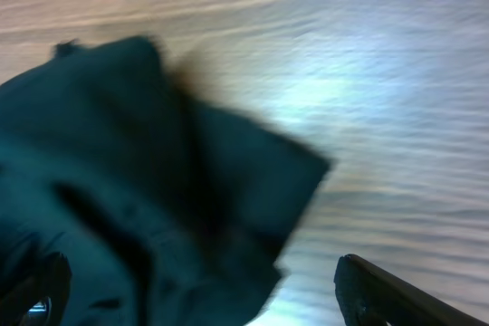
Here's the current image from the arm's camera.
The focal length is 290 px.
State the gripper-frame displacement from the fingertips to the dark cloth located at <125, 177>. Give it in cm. Move 3.2 cm to the left, 1.5 cm up and 3.6 cm forward.
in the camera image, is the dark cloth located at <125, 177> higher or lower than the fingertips The dark cloth located at <125, 177> is higher in the camera image.
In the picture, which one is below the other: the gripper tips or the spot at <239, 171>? In the picture, the gripper tips are below the spot at <239, 171>.
